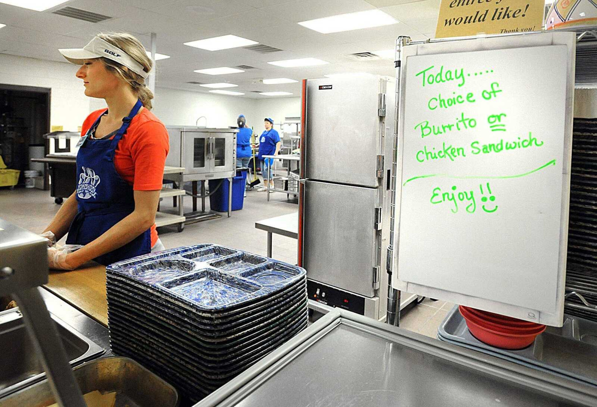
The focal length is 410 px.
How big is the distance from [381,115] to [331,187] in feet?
2.01

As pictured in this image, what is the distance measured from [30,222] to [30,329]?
6691mm

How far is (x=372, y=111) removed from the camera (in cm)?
267

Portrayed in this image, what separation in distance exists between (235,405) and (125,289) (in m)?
0.40

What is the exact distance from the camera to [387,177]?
2.76 metres

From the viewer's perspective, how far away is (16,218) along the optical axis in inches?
246

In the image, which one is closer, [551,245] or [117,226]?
[551,245]

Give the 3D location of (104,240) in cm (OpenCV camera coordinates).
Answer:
(-70, 13, 149)

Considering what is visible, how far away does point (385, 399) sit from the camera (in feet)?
2.30

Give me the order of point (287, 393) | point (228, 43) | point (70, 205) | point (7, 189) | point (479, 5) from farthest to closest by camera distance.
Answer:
point (7, 189)
point (228, 43)
point (70, 205)
point (479, 5)
point (287, 393)

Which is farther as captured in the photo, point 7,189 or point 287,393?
point 7,189

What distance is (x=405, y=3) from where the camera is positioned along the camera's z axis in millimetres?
4766

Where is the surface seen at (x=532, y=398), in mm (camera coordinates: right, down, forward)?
(403, 335, 710)

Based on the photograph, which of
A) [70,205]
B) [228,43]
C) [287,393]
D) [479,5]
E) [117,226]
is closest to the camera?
[287,393]

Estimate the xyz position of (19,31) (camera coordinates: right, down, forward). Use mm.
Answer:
(-4685, -2888, 6938)

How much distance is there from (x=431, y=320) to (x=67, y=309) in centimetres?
275

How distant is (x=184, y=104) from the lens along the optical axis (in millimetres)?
15570

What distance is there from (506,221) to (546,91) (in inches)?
9.8

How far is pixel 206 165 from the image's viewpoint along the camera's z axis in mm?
6590

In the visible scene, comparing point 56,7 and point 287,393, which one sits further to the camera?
point 56,7

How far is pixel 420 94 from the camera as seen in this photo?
879 mm

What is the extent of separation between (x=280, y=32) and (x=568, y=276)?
6248 mm

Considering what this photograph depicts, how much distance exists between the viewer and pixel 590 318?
1199 millimetres
